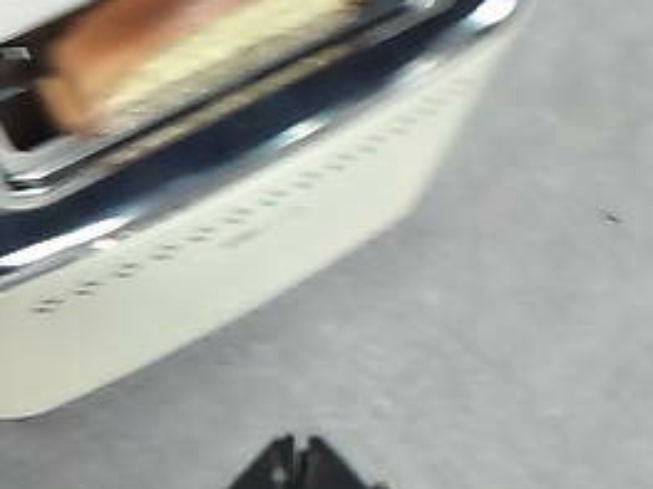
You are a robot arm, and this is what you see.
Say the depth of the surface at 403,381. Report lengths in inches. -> 19.9
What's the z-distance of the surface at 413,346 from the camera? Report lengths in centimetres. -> 51.3
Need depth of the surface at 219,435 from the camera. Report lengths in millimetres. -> 483
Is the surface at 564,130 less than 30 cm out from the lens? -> no
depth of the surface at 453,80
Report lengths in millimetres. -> 384
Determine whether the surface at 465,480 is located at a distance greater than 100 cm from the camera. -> no
